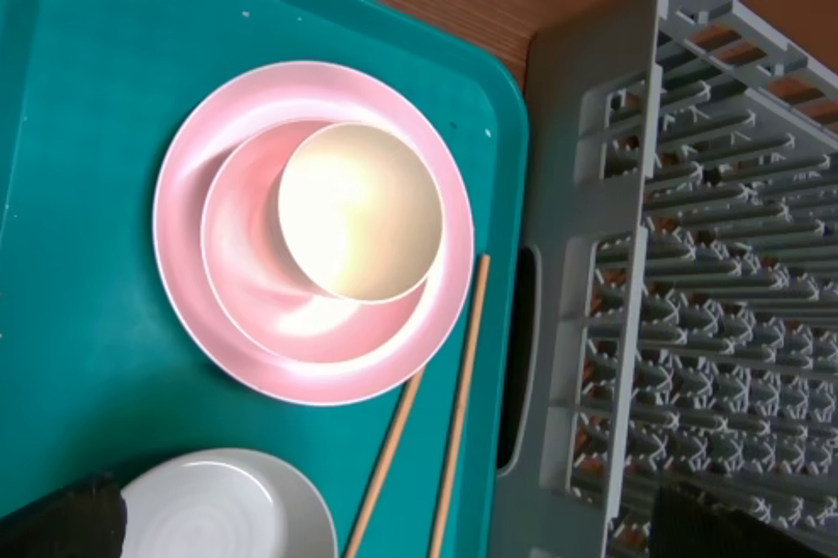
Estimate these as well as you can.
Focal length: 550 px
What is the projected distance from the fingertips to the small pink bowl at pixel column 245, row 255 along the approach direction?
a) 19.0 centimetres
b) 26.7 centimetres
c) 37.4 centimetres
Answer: a)
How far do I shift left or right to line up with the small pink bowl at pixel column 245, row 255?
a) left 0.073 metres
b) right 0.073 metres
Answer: a)
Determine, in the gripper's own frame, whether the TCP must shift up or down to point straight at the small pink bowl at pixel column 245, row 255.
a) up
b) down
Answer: b)
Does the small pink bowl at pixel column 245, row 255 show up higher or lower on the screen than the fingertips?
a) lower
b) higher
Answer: b)
